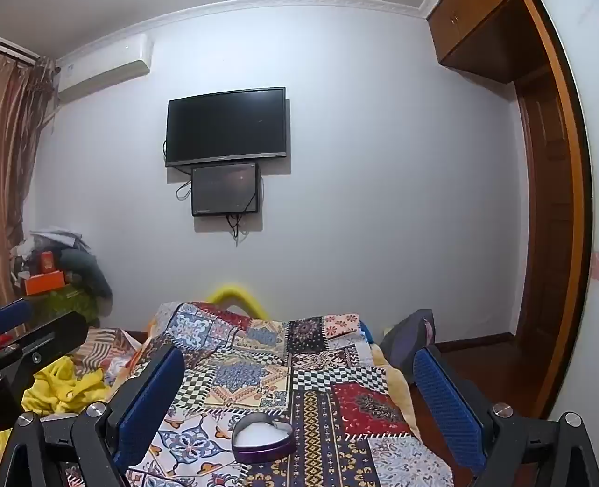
<question>Give me the direct distance from the spot at (344, 92) to the spot at (337, 396). Use meters.</question>
<answer>The real-world distance between the spot at (344, 92) and the spot at (337, 396) is approximately 1.66 m.</answer>
<question>Along the viewing direction, how far away is the spot at (102, 349) in meters?</question>
<answer>From the viewpoint of this photo, the spot at (102, 349) is 0.98 m away.</answer>
<question>How far away from the viewer does the spot at (337, 396) sit in meters?</question>
<answer>Seen from the camera, the spot at (337, 396) lies at a depth of 0.52 m.</answer>
<question>Say the depth of the spot at (344, 92). Use meters.</question>
<answer>The range from the camera to the spot at (344, 92) is 1.60 m.</answer>
<question>Depth to the spot at (533, 299), please. Use meters.</question>
<answer>From the lens, the spot at (533, 299) is about 1.51 m away.</answer>
<question>The spot at (519, 374) and the spot at (102, 349): distance in meters?</question>
<answer>Taking depth into account, the spot at (519, 374) and the spot at (102, 349) are 2.37 m apart.</answer>
<question>Can you tell me which is farther away, the spot at (519, 374) or the spot at (104, 295)?</question>
<answer>Between the spot at (519, 374) and the spot at (104, 295), the one lying at greater depth is the spot at (104, 295).</answer>
